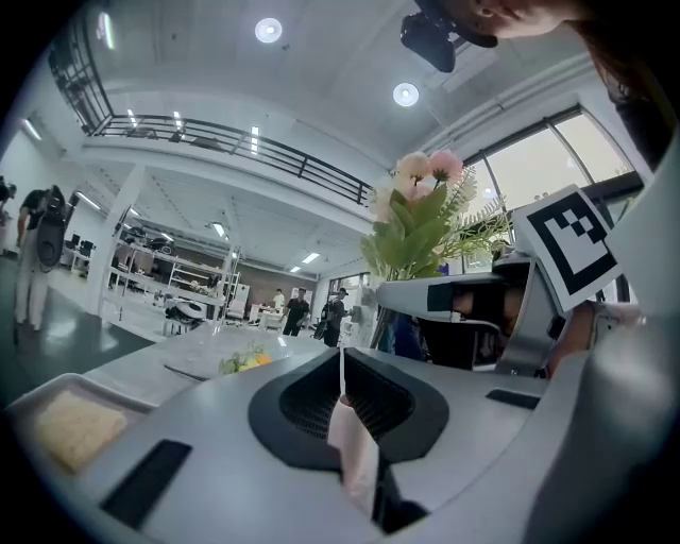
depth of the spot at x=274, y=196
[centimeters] 221.8
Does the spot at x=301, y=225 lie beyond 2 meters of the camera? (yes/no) Yes
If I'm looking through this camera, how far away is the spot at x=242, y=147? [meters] 2.066
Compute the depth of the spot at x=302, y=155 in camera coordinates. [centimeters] 261.4
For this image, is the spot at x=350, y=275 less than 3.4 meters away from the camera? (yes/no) No
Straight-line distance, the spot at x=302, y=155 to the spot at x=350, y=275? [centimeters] 350.8
